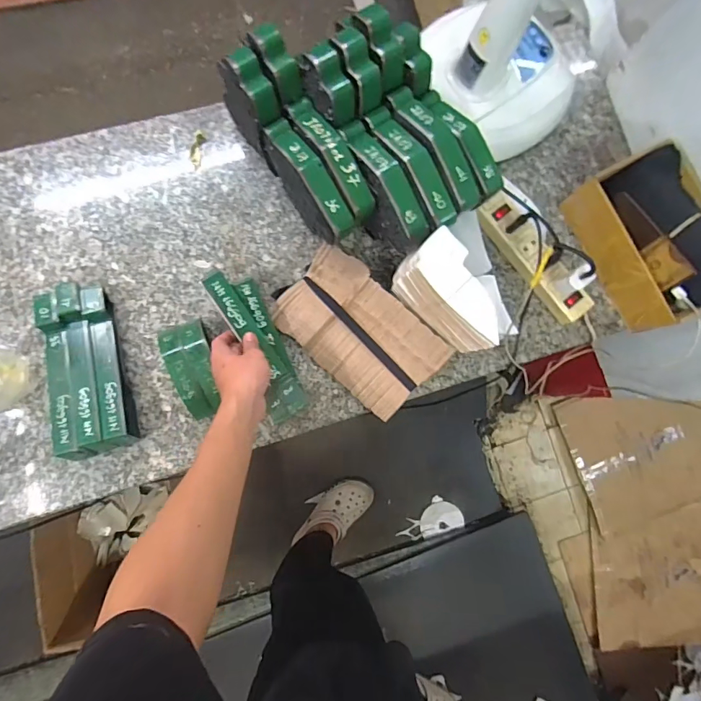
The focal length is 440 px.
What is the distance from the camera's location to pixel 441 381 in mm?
710

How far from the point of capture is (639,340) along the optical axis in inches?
35.65

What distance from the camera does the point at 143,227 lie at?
0.692 meters

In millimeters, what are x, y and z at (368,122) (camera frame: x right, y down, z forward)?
(24, -302, 583)

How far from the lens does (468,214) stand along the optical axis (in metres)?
0.678

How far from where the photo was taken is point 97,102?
1306 millimetres

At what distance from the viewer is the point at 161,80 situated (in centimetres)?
135.8

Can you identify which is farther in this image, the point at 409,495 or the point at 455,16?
the point at 409,495

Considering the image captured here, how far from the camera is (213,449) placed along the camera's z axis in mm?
464

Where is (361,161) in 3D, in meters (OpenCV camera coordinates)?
(0.014, -0.245, 0.570)

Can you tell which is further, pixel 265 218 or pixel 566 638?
pixel 566 638

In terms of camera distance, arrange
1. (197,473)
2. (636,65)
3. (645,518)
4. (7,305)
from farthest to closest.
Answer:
(645,518), (636,65), (7,305), (197,473)

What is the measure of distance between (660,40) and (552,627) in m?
1.500

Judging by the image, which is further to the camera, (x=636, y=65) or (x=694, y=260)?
(x=636, y=65)

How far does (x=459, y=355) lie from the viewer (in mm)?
711

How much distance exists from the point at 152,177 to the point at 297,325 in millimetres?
340

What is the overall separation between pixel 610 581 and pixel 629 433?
0.491 meters

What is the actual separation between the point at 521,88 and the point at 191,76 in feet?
3.678

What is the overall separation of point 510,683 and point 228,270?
4.781ft

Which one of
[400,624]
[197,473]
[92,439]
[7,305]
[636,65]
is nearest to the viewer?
[197,473]

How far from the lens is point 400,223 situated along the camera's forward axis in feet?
1.897

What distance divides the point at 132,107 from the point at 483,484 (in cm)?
162.2

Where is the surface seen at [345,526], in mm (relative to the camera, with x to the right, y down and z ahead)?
(-14, 513, 1286)
